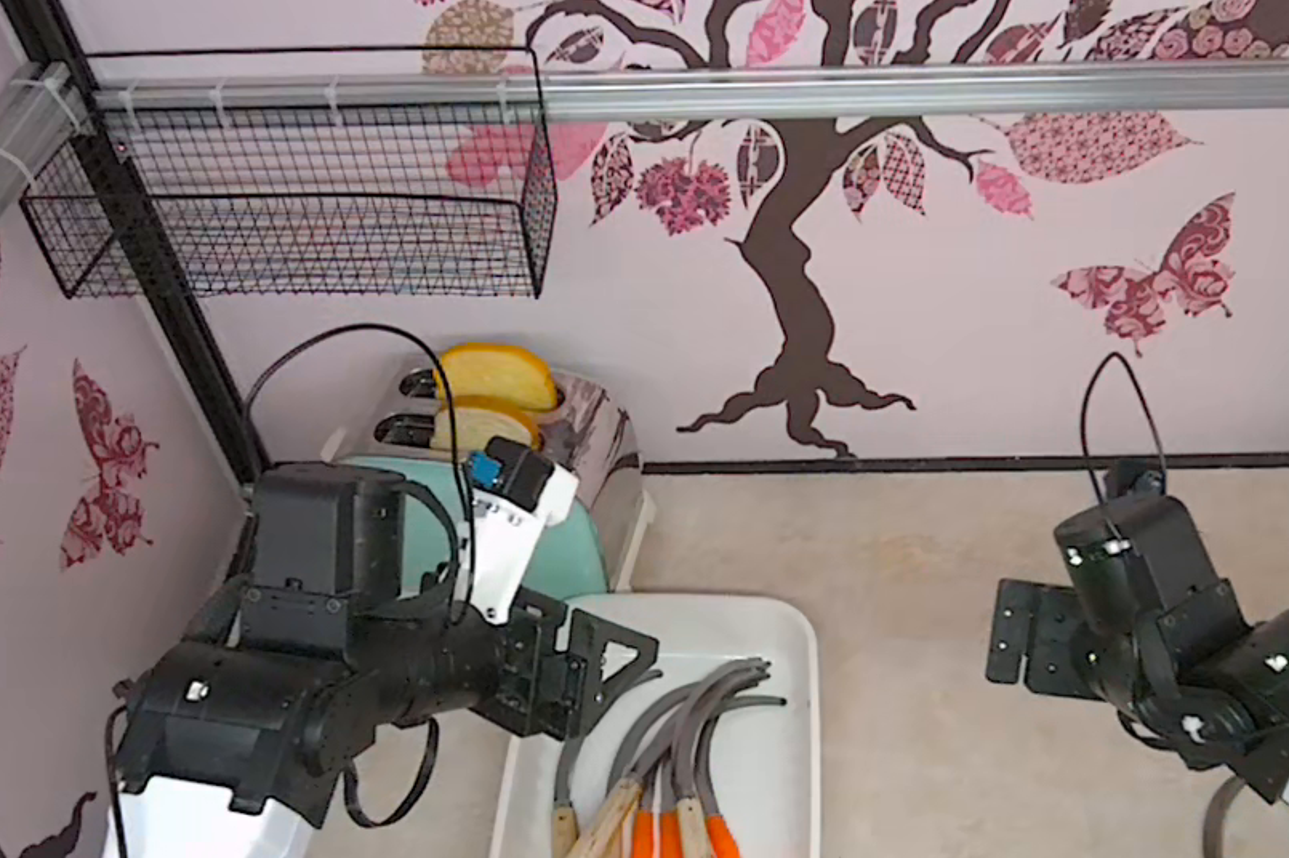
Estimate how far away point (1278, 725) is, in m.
0.52
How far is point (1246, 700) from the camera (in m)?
0.53
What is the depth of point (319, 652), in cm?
51.7
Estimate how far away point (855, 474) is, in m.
1.24
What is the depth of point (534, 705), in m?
0.60
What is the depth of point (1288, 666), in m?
0.54
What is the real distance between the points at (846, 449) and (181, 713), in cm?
89.5
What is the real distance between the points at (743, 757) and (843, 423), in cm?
40.3
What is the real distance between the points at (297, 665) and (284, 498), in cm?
7.6
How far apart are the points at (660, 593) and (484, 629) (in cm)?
52.2
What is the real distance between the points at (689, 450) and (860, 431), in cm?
18.7
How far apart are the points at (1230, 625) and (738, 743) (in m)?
0.53
